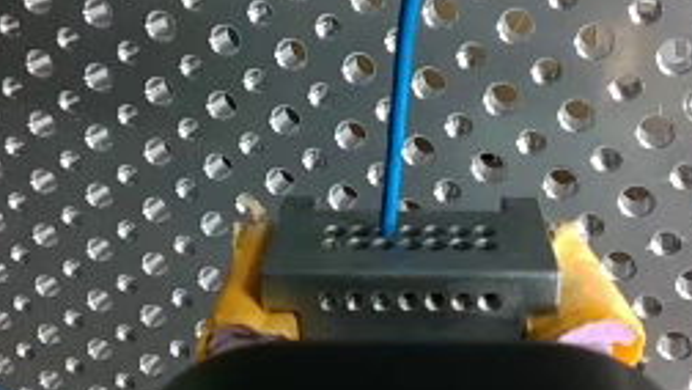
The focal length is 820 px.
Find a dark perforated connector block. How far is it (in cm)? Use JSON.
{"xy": [451, 281], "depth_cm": 11.5}
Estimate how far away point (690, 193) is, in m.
0.216
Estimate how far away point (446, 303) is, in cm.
11.7
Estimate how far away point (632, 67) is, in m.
0.209
